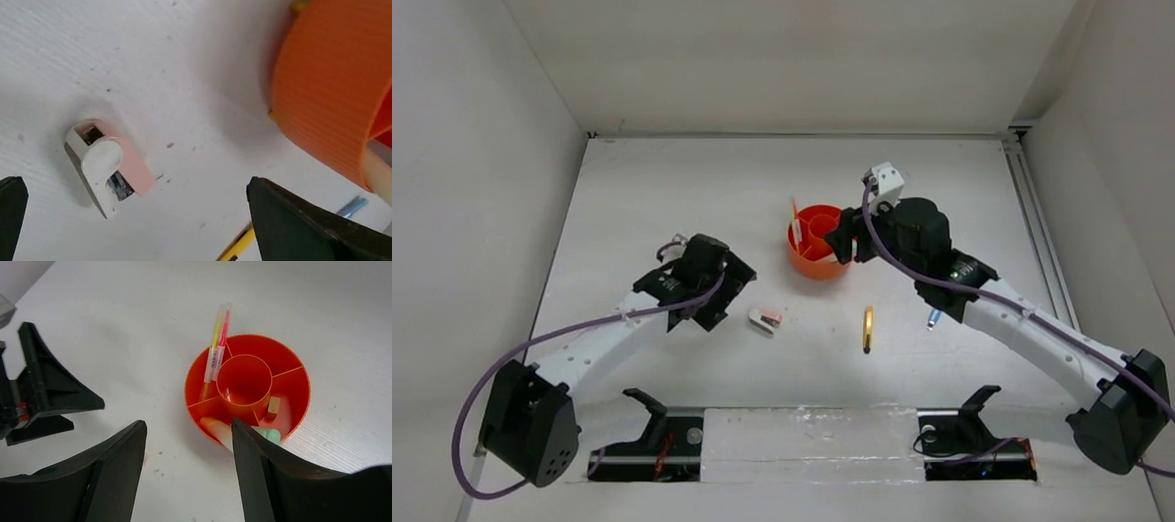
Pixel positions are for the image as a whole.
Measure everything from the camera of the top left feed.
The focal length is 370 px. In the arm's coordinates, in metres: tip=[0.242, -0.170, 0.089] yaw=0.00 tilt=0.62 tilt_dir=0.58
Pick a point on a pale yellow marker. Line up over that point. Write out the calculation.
Pale yellow marker: at (391, 194)
Where the gripper would land: (65, 105)
Error right in the picture ≈ 0.181 m
Error up in the picture ≈ -0.069 m
Picture right, in the arm's axes = (cos(yaw), sin(yaw)) = (cos(0.00), sin(0.00)) = (1.000, 0.000)
Picture up, in the arm's axes = (-sin(yaw), cos(yaw)) = (0.000, 1.000)
Move = error right × picture right + error up × picture up = 0.181 × (1.000, 0.000) + (-0.069) × (0.000, 1.000) = (0.181, -0.069) m
Goal = tip + move = (0.242, -0.170) + (0.181, -0.069) = (0.423, -0.239) m
Distance to move = √(0.181² + (-0.069)²) = 0.194 m
Lined up before the move (within 0.02 m)? 0.194 ≥ 0.02, so no
